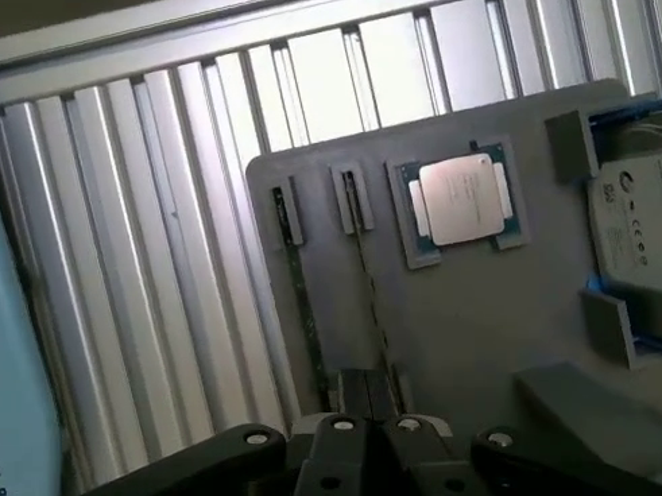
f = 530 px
Of the spot at (623, 414) and the spot at (403, 453), the one sitting further away is the spot at (623, 414).
The spot at (585, 244) has a depth from the camera of 28 cm.
The spot at (403, 453) and the spot at (144, 135) are 25 cm apart.
The camera depth at the spot at (127, 434) is 30 cm.
The range from the camera to the spot at (144, 135) is 29 cm.
